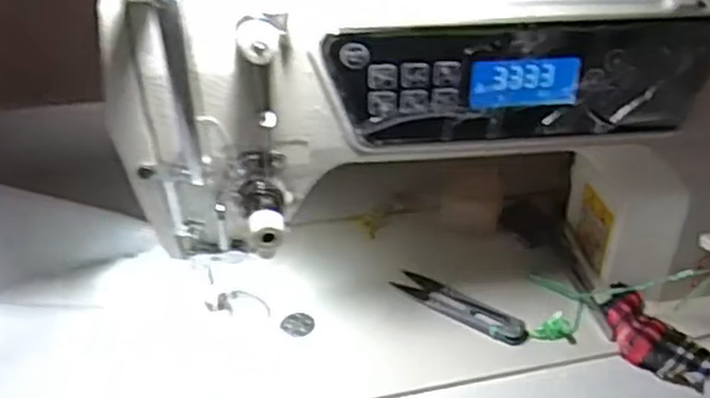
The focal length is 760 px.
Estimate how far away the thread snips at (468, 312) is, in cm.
50.5
